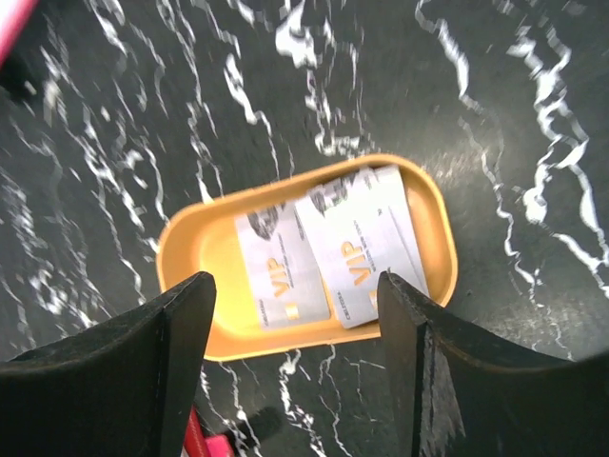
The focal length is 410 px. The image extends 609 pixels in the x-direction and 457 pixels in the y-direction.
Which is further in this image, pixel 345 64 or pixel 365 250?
pixel 345 64

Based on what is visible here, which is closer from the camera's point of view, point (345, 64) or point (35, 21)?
point (345, 64)

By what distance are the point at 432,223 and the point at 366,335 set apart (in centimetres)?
7.7

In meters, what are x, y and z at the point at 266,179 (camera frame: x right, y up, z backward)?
(-0.027, 0.035, -0.301)

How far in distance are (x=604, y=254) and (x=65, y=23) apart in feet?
1.471

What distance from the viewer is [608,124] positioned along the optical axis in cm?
23.1

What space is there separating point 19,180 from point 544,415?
0.448 metres

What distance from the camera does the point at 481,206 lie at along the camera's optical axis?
0.832 ft

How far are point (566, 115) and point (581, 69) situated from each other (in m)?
0.028

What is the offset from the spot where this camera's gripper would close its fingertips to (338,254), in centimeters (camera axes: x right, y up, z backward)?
(2.5, 0.3, -10.6)

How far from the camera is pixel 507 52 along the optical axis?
248 mm

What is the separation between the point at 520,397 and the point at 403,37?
10.48 inches

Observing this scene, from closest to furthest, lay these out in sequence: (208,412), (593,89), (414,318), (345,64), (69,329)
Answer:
(414,318)
(593,89)
(345,64)
(208,412)
(69,329)

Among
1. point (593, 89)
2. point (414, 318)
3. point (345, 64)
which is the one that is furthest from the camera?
point (345, 64)

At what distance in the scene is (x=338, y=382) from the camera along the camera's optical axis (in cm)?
28.5

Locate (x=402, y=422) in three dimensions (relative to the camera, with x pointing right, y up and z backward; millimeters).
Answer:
(27, -53, -112)

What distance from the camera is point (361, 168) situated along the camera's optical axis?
9.74 inches

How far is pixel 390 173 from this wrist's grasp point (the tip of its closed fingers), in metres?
0.122

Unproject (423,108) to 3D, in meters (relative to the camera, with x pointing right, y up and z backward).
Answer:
(0.077, 0.078, -0.265)

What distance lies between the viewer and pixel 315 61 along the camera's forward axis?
0.946ft

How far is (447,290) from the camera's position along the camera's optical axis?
21.9 centimetres

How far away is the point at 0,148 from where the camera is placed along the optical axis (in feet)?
1.282

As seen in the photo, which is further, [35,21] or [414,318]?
[35,21]

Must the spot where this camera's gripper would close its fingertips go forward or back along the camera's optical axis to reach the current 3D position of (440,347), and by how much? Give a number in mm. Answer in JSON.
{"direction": "back", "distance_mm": 71}

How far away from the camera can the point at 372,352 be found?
0.277 metres

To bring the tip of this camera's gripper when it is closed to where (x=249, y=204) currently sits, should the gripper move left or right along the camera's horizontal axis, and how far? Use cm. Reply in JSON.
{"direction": "left", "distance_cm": 3.4}

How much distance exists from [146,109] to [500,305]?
0.300 metres
